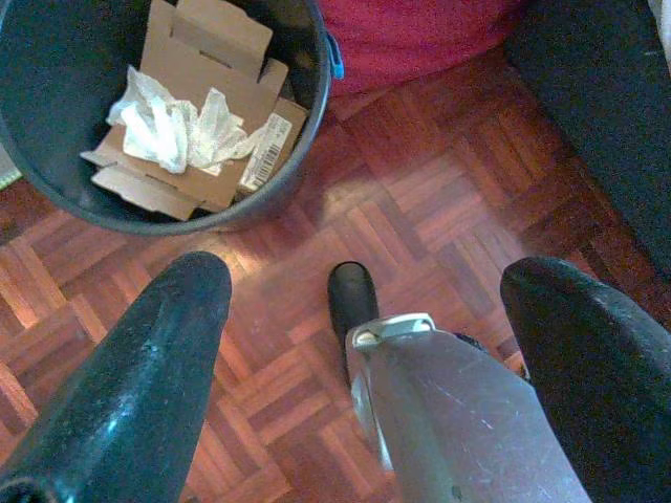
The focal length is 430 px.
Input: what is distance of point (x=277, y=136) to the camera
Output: 47.6 centimetres
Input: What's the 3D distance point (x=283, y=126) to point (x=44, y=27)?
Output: 23.8 centimetres
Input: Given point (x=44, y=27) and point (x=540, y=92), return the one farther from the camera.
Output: point (x=540, y=92)
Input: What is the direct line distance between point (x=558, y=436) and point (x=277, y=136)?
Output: 44.2 centimetres
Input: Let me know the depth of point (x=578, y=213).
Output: 64.6 centimetres
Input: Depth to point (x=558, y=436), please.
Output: 8.1 centimetres
